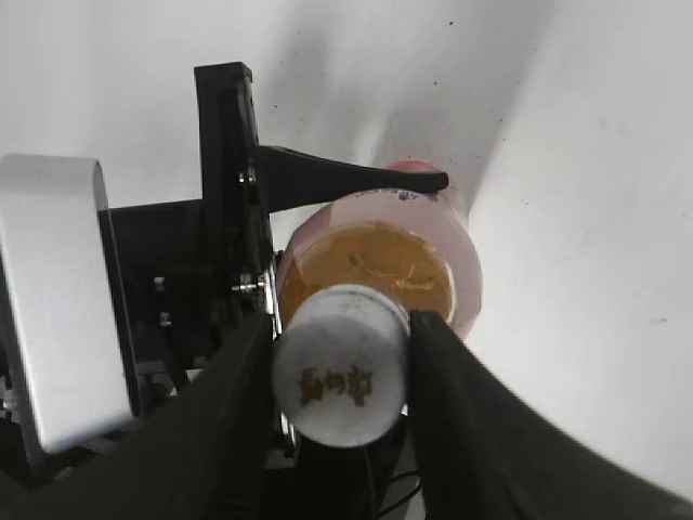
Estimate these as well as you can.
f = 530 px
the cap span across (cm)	2.5
